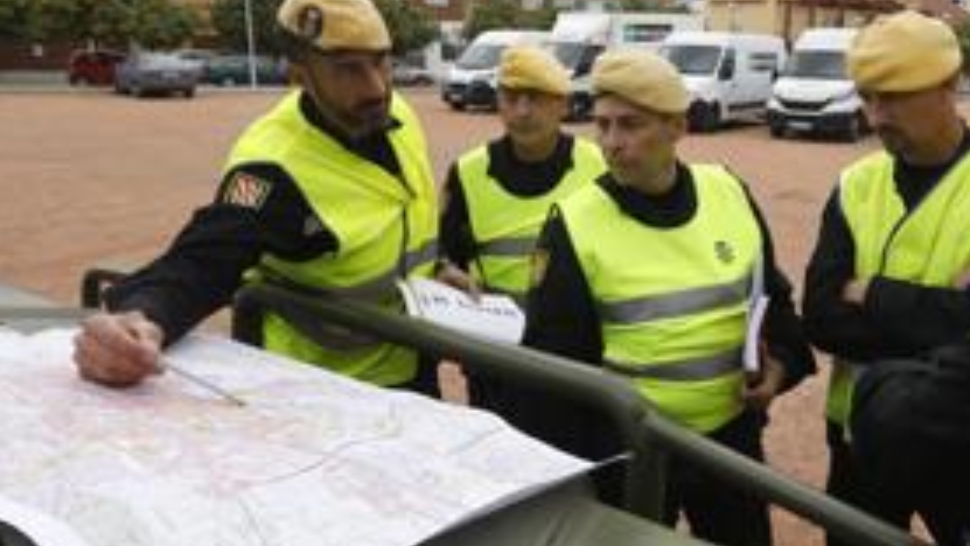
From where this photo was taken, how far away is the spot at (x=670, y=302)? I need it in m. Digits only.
2.16
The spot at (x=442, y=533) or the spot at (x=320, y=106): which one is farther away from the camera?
spot at (x=320, y=106)
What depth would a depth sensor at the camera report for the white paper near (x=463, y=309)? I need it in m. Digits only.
2.16
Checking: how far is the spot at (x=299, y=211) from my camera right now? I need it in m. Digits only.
2.08
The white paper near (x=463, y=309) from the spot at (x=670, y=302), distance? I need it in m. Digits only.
0.40
